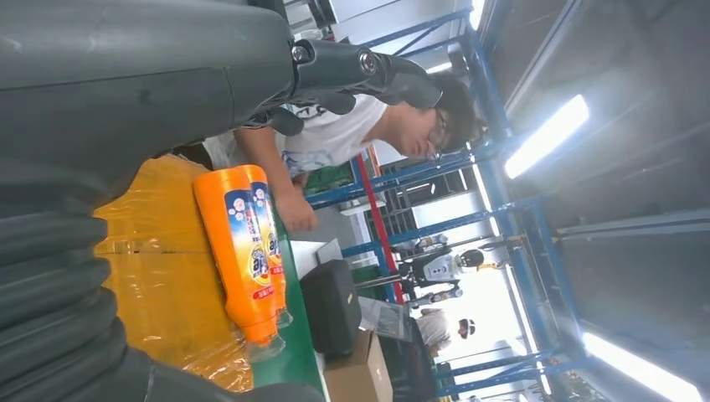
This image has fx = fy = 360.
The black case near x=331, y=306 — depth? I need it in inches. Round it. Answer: around 37in
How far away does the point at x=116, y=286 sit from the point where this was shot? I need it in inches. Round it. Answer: around 14in
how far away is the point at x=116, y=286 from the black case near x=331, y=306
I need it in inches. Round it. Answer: around 25in
